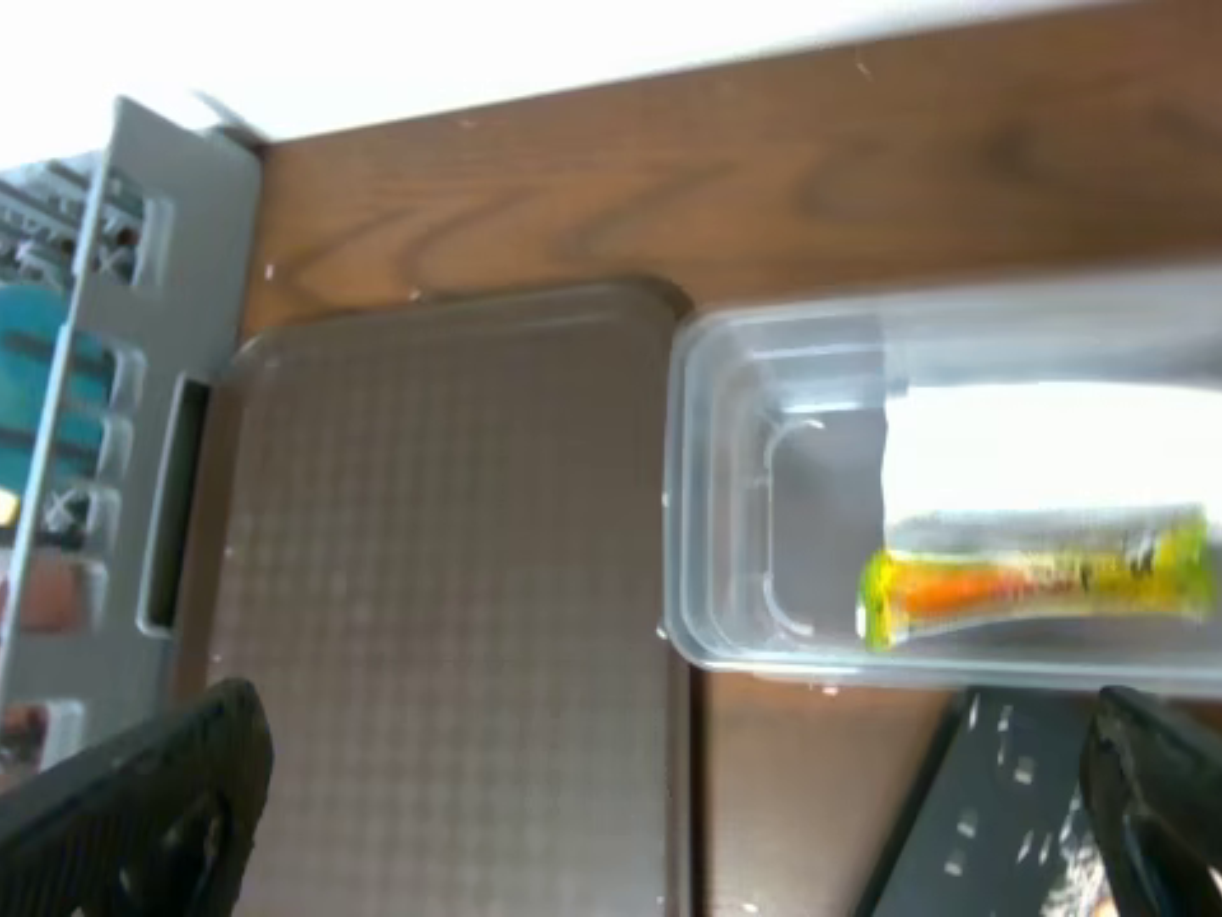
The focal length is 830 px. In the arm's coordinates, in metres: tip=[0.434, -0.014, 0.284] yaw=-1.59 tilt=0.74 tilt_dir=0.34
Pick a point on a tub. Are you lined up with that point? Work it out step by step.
Tub: pixel (724, 510)
Spot straight below the gripper: (870, 695)
Offset right in the image: about -0.051 m
Offset up in the image: about 0.075 m
Image right, in the arm's axes = (cos(yaw), sin(yaw)) = (cos(-1.59), sin(-1.59)) = (-0.019, -1.000)
Image up, in the arm's axes = (-sin(yaw), cos(yaw)) = (1.000, -0.019)
Move = offset right * image right + offset up * image up = -0.051 * (-0.019, -1.000) + 0.075 * (1.000, -0.019) = (0.076, 0.050) m
Target = tip + move = (0.434, -0.014) + (0.076, 0.050) = (0.510, 0.036) m
Length of the move = sqrt(0.076^2 + 0.050^2) = 0.091 m
Lined up (within 0.02 m)? 0.091 >= 0.02, so no
